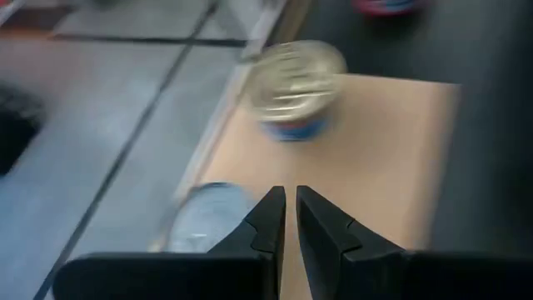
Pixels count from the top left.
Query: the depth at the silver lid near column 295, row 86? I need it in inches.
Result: 8.9 in
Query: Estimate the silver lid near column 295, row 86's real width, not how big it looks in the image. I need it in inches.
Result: 3.0 in
